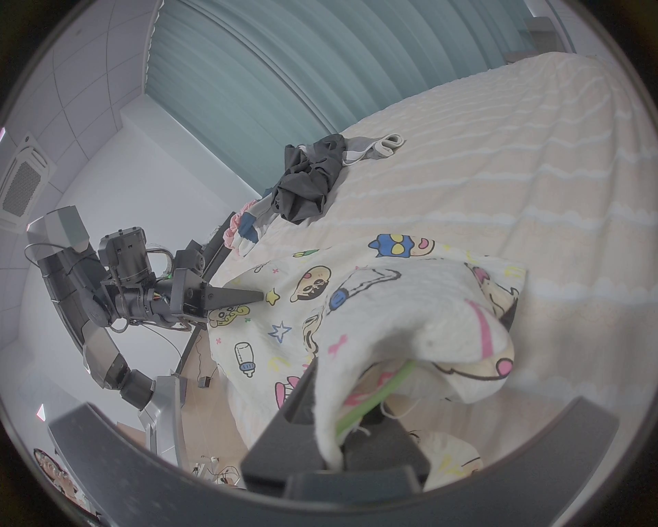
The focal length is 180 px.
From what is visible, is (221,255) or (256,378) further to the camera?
(221,255)

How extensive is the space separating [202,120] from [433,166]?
2.627 metres

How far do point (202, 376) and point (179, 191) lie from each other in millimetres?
2226

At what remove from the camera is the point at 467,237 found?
160mm

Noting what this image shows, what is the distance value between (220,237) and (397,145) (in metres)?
2.335

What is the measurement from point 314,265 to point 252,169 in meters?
2.401

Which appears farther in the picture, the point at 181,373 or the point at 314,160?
the point at 181,373

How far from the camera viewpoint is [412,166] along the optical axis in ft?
0.989

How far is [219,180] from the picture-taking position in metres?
2.072

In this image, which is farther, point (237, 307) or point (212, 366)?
point (212, 366)

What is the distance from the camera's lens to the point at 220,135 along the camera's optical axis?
5.411 ft

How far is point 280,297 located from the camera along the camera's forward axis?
203mm

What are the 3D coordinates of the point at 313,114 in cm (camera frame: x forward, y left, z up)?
(119.8, 12.8, 122.8)

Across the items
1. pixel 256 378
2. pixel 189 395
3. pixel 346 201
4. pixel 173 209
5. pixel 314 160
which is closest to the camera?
pixel 256 378

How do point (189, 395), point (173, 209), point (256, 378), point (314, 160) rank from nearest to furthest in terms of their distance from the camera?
point (256, 378) < point (314, 160) < point (189, 395) < point (173, 209)

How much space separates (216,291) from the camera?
0.609 feet

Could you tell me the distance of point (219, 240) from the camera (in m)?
2.102

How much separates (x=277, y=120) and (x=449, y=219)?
5.977 feet

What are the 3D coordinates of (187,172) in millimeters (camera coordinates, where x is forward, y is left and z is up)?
(1795, 1861, 1198)

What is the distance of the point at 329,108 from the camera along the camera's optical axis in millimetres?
1129

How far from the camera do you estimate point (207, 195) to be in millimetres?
2017

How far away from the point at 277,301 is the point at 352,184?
356mm

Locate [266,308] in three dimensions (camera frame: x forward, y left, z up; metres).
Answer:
(0.201, 0.074, -0.053)
